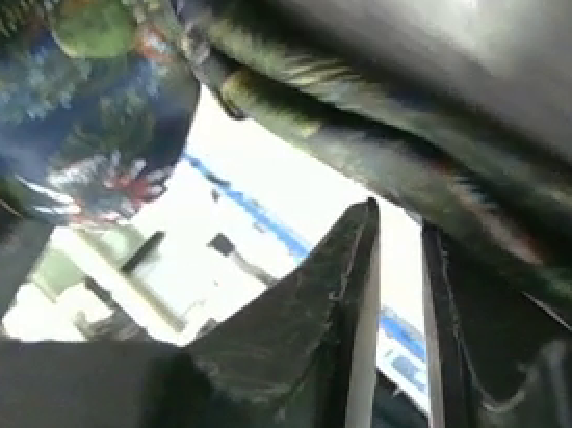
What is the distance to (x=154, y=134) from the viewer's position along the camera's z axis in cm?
15.8

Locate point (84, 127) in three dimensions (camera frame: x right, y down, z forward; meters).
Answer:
(-0.035, -0.015, 0.148)

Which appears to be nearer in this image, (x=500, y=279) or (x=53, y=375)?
(x=53, y=375)

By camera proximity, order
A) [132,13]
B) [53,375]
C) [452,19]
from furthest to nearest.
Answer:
[132,13]
[452,19]
[53,375]

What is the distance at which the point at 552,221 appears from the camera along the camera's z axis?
3.80 inches

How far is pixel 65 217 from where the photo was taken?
0.542 ft

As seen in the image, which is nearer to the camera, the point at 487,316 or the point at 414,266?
the point at 487,316

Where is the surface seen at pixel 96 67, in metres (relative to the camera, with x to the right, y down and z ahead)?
(-0.032, -0.025, 0.142)

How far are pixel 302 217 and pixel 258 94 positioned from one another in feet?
0.636

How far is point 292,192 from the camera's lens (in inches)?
11.30

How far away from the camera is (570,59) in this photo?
7.3cm

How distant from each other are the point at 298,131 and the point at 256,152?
0.467 feet

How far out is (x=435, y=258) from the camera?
4.53 inches

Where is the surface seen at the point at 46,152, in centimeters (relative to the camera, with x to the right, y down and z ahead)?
(-4.1, -1.1, 15.0)

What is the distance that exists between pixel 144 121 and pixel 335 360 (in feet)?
0.242

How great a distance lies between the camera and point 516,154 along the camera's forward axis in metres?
0.097

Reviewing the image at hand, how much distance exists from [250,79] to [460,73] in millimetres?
46

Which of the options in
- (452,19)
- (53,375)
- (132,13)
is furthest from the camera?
(132,13)

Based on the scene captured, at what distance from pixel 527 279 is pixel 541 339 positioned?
0.78 inches

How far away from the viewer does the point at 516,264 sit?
0.336ft

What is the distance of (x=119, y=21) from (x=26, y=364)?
0.358 feet

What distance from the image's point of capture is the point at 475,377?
0.232ft

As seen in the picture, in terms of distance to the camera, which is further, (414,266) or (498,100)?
(414,266)
